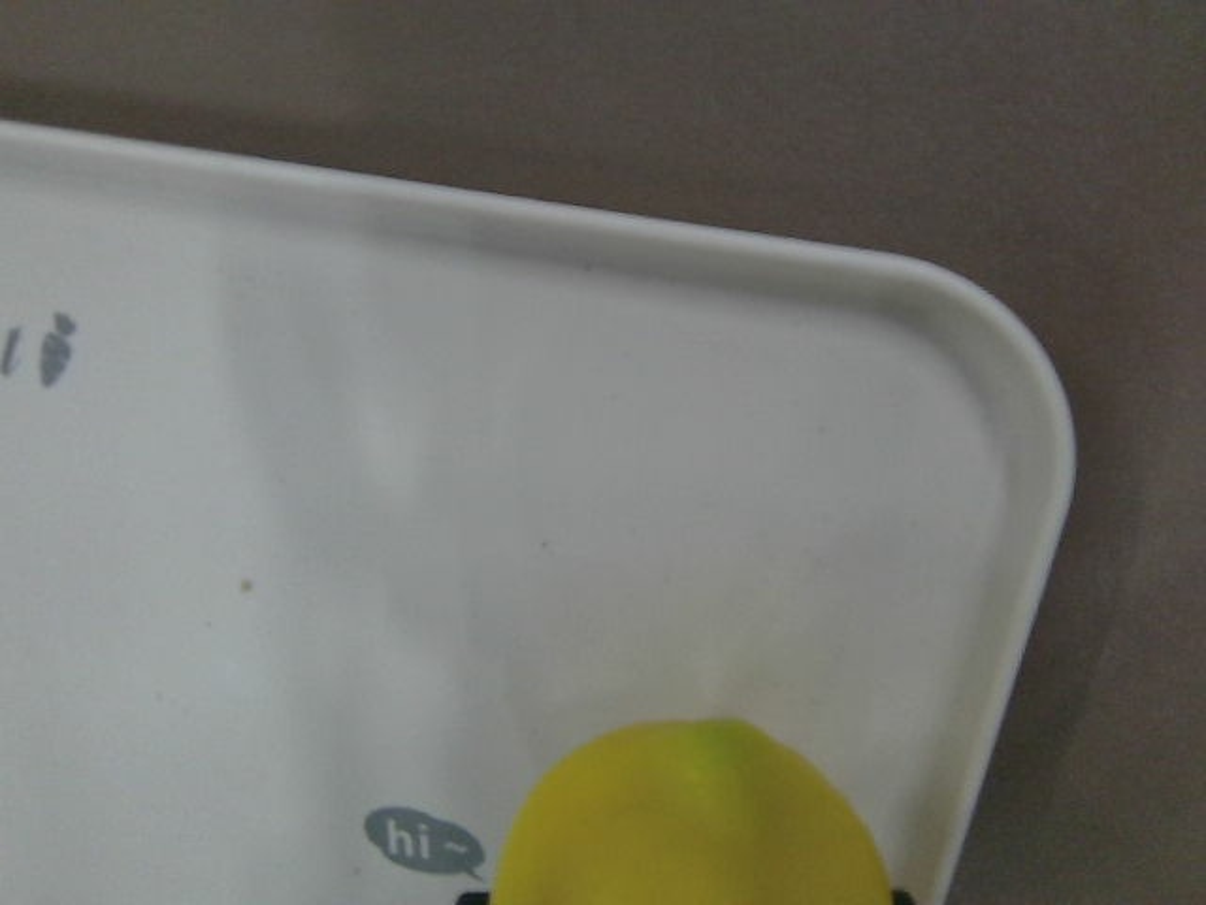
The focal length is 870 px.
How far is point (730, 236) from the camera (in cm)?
14.1
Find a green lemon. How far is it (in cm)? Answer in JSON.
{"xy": [705, 811], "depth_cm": 12.8}
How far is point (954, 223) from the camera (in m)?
0.141
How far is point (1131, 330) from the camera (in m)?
0.139
